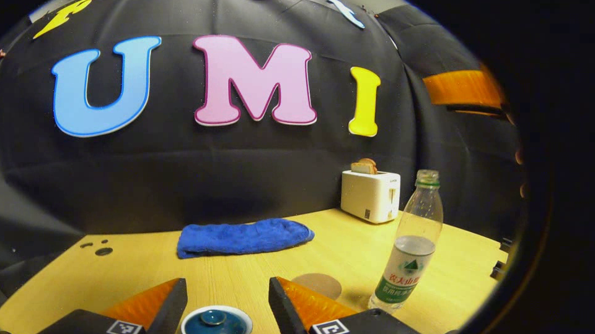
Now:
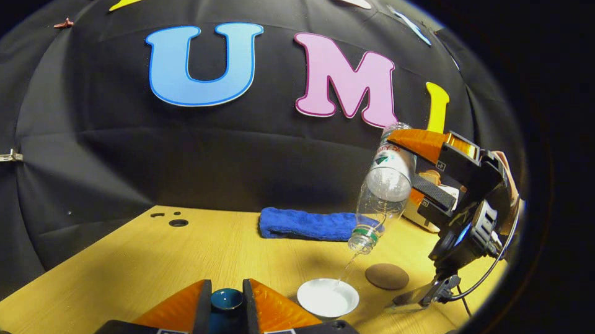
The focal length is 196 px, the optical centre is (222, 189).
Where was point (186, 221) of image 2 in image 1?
[111, 249]
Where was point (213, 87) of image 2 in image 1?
[110, 112]
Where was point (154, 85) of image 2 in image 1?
[58, 117]
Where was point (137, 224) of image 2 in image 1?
[68, 256]
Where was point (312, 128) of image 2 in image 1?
[217, 138]
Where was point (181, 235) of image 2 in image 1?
[105, 263]
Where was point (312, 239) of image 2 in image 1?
[231, 254]
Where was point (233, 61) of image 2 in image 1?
[128, 81]
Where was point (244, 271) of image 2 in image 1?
hidden
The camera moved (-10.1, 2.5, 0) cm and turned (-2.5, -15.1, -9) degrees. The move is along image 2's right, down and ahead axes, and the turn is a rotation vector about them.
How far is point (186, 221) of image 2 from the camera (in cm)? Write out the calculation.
Same point in image 1: (111, 249)
Lens distortion: too large to triangulate
Estimated depth: about 53.0 cm
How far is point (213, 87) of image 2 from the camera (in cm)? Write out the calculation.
Same point in image 1: (110, 112)
Lens distortion: too large to triangulate
Estimated depth: about 41.3 cm
